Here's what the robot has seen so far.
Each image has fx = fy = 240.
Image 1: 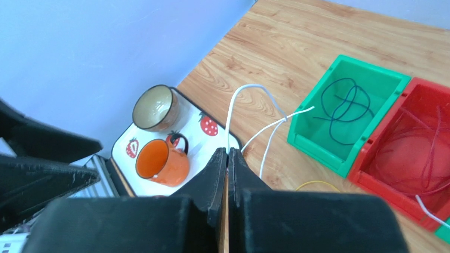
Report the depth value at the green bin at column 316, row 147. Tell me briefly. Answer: Roughly 41.1 cm from the viewpoint.
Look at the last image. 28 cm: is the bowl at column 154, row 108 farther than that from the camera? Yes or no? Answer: Yes
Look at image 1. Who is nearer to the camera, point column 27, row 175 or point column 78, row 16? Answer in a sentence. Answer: Point column 27, row 175 is closer.
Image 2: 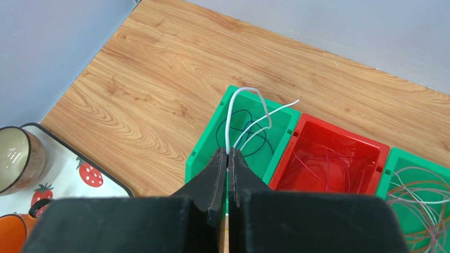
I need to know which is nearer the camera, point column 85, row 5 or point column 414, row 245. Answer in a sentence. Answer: Pretty sure it's point column 414, row 245.
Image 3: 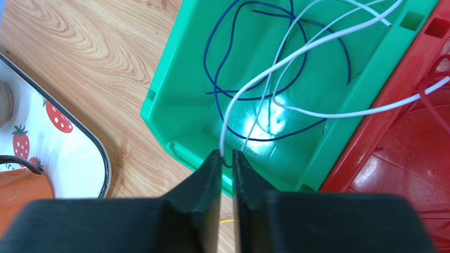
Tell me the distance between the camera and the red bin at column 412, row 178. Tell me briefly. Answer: Approximately 16.5 cm.
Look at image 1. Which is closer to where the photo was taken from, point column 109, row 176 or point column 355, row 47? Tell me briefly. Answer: Closer: point column 355, row 47
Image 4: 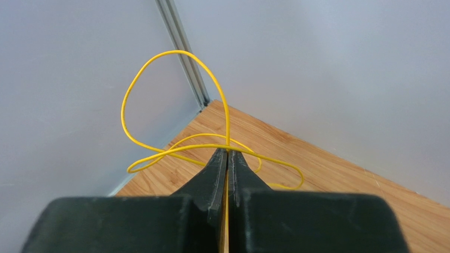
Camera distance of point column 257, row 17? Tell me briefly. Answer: Maybe 43.4 cm.
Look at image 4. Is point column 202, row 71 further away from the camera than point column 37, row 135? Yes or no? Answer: Yes
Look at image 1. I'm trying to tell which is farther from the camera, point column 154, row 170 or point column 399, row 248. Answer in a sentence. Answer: My answer is point column 154, row 170.
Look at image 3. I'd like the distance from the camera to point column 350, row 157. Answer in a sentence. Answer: It's roughly 11.1 cm from the lens.
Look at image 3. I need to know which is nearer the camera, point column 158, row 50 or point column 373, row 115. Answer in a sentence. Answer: Point column 373, row 115 is closest.
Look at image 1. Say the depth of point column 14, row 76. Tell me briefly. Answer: Approximately 52.5 cm.
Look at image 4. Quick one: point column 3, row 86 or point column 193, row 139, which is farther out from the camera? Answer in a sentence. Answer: I think point column 193, row 139.
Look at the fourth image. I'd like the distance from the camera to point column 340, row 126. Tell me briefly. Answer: 48.7 cm from the camera.
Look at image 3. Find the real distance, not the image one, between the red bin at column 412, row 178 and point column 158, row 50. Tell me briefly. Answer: Estimated: 24.8 cm.
